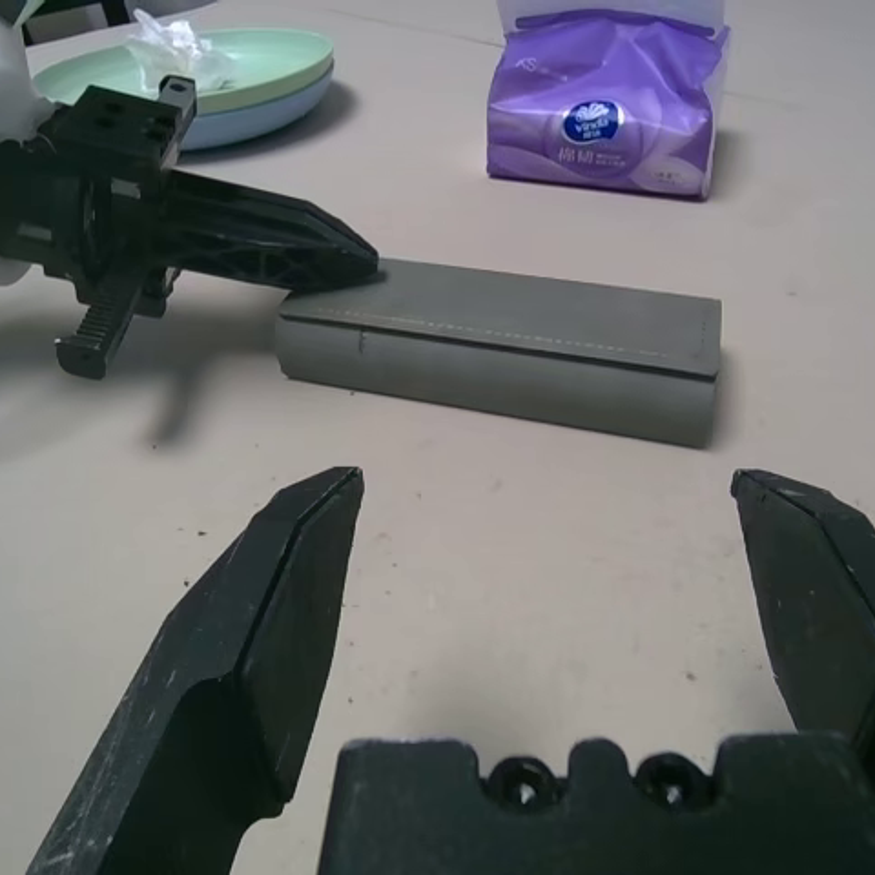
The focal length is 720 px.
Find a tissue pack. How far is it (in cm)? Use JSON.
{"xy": [607, 95], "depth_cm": 35.5}
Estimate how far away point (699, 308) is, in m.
0.246
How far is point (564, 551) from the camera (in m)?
0.204
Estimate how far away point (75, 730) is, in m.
0.164
